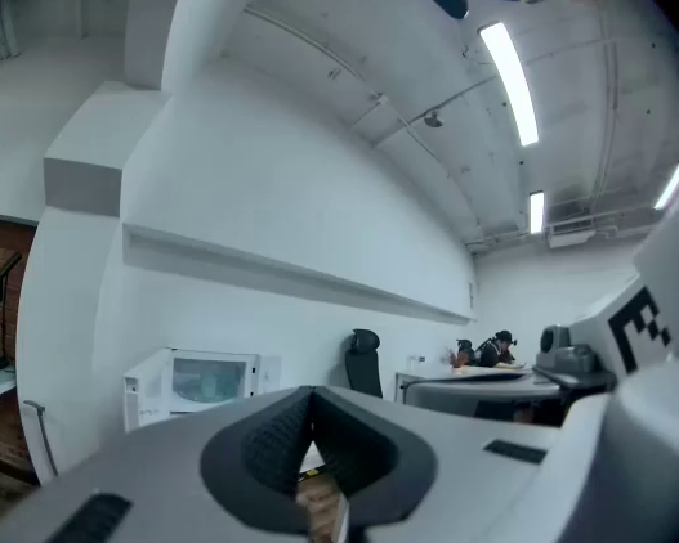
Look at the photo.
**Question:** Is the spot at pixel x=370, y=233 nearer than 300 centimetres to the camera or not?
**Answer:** Yes

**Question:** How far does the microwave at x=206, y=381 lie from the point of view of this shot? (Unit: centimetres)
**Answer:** Approximately 56.0 centimetres

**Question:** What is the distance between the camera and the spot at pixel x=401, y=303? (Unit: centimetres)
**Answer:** Approximately 198.4 centimetres

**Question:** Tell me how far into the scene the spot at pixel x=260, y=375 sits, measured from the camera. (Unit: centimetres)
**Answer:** Approximately 64.3 centimetres

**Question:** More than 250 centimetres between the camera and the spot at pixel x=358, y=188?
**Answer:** No

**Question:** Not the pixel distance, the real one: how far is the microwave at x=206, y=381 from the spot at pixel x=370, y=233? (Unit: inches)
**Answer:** Approximately 56.8 inches

